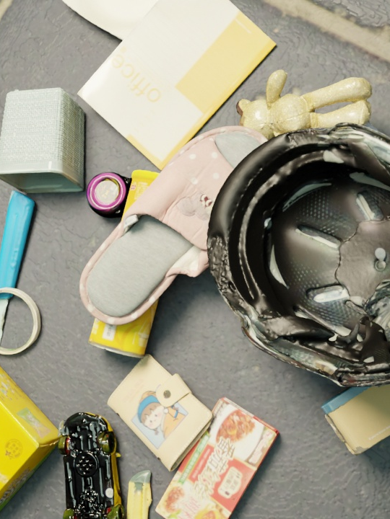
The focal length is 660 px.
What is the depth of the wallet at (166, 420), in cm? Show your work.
Opposite edges: (128, 373), (194, 444)
Real size parallel to the image plane: about 11.3 cm
Size in pixels = sqrt((194 - 128)^2 + (444 - 373)^2) = 97 px
Distance from the camera = focal length * real size / size in pixels = 660 * 11.3 / 97 = 76.9 cm
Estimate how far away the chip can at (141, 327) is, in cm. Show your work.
Opposite edges: (157, 172), (110, 352)
Real size parallel to the image plane: about 21.9 cm
Size in pixels = sqrt((157 - 110)^2 + (352 - 172)^2) = 186 px
Distance from the camera = focal length * real size / size in pixels = 660 * 21.9 / 186 = 77.7 cm
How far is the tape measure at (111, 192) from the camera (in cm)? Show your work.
Opposite edges: (108, 172), (108, 217)
Real size parallel to the image plane: about 5.7 cm
Size in pixels = 217 - 172 = 45 px
Distance from the camera = focal length * real size / size in pixels = 660 * 5.7 / 45 = 83.6 cm
